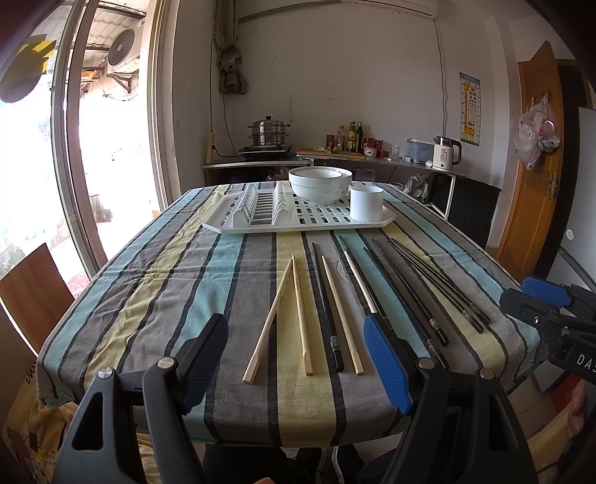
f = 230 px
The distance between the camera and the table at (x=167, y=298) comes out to 25.4 cm.
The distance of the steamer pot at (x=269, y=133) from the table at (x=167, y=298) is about 145.4 cm.
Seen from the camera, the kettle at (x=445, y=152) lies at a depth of 115.2 cm.
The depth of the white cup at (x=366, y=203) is 41.3 cm.
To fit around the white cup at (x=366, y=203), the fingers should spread 6.6 cm.
